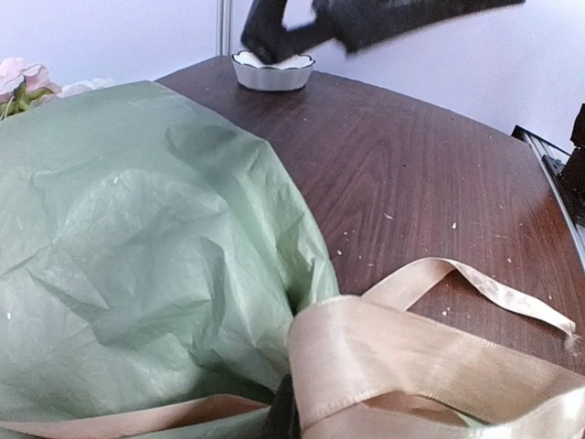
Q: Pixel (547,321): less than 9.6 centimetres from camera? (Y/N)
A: N
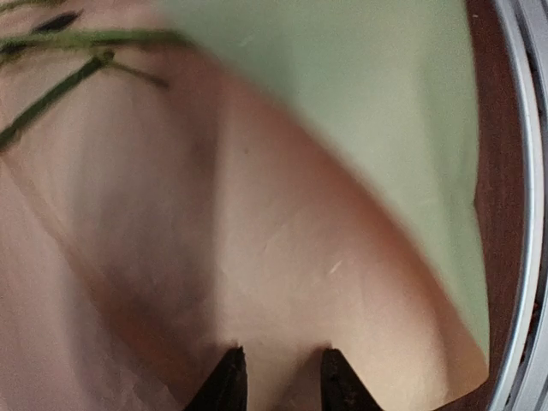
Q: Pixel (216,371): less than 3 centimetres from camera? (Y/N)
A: N
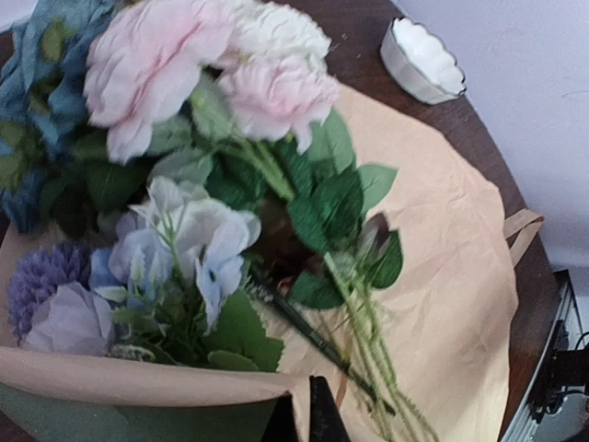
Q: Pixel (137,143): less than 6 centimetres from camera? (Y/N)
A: N
